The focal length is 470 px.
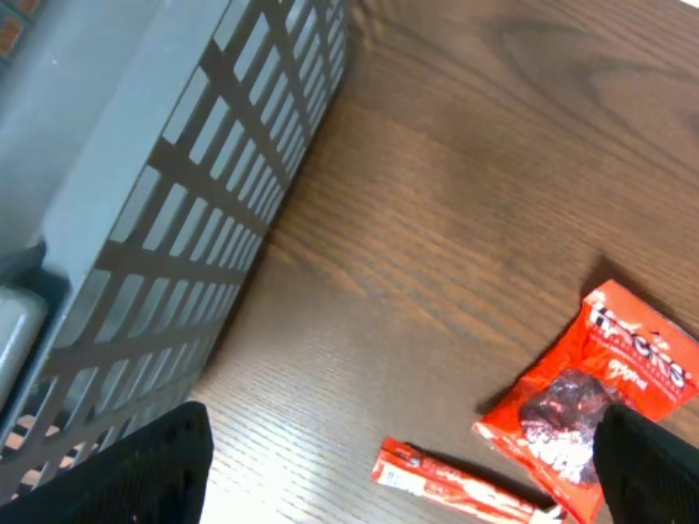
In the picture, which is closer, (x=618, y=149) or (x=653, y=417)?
(x=653, y=417)

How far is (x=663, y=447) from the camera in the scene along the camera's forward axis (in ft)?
0.225

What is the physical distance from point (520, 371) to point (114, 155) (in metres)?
0.328

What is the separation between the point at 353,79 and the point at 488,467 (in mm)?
335

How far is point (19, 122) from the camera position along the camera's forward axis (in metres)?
0.403

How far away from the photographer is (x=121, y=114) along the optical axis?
0.127m

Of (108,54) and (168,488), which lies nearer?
(168,488)

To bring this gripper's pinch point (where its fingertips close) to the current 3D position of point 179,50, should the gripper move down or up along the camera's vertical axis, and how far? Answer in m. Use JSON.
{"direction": "up", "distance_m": 0.089}

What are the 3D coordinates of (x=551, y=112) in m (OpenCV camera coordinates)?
(0.171, -0.127, 0.385)

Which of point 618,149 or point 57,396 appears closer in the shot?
point 57,396

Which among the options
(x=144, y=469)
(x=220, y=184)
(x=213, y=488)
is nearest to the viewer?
(x=144, y=469)

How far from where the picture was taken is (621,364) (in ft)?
1.071

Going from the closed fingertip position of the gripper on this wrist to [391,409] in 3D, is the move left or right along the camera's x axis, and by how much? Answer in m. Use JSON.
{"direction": "right", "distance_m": 0.024}

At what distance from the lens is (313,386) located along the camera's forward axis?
0.376 meters

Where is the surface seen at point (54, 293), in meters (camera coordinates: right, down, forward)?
(-0.074, 0.008, 0.127)

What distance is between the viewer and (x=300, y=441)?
0.373 meters

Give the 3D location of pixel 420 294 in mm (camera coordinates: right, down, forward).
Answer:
(57, 26, 377)

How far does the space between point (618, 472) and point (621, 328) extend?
0.296m

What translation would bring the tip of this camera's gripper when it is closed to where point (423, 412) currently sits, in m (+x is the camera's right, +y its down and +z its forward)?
(0.049, 0.084, 0.272)

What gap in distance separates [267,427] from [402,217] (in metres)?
0.197

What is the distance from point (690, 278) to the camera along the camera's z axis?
359mm

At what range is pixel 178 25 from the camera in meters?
0.128

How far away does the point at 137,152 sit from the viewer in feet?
0.413

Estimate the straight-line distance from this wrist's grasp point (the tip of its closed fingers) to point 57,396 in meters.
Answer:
0.122

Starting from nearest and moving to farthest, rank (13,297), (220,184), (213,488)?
(13,297), (220,184), (213,488)

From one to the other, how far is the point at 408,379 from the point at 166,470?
300 millimetres

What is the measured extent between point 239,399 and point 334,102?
253mm
